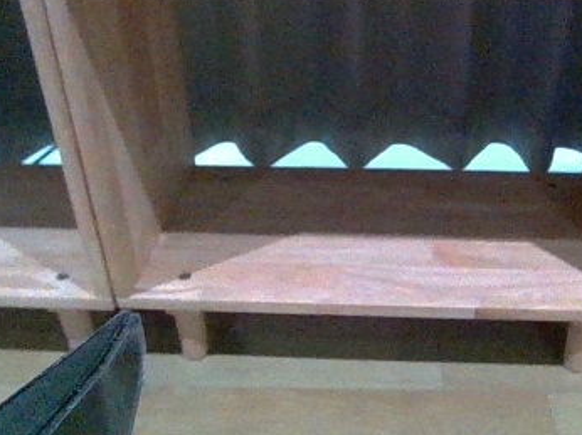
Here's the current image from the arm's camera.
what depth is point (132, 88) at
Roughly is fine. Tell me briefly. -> Depth: 28 inches.
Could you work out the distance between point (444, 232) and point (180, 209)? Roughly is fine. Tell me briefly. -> Best guess: 13 inches.
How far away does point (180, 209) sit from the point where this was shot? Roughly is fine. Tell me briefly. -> 34 inches.
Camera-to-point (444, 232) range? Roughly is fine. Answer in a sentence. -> I'd estimate 32 inches.
